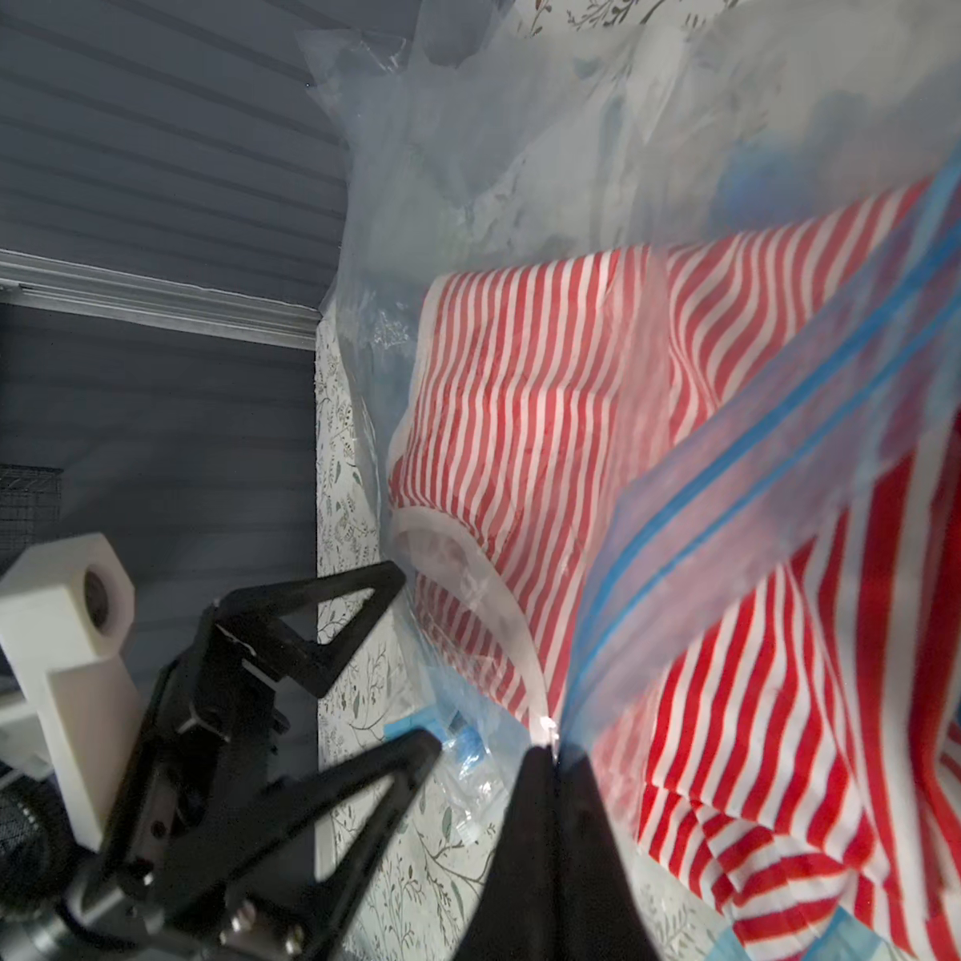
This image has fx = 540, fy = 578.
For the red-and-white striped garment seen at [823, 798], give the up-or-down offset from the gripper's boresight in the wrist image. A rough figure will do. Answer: down: 46 mm
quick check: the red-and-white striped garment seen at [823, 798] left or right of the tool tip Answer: right
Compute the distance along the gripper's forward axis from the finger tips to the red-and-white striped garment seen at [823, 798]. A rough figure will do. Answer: 28 mm
